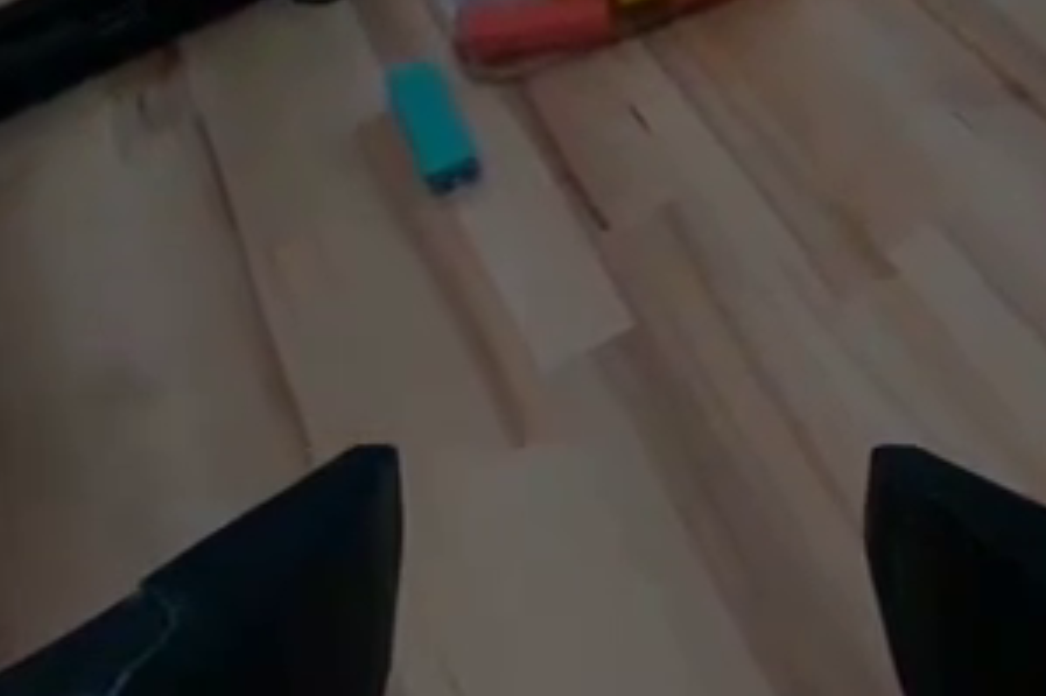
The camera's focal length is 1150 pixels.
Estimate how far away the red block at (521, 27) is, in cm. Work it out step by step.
Real size ≈ 7.6 cm
Endpoints: (455, 39), (614, 12)
Size in pixels = √((614 - 455)² + (39 - 12)²) = 161 px
Depth = focal length · real size / size in pixels = 1150 · 7.6 / 161 = 54.3 cm
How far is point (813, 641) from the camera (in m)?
0.358
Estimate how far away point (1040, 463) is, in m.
0.375
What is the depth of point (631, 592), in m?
0.381
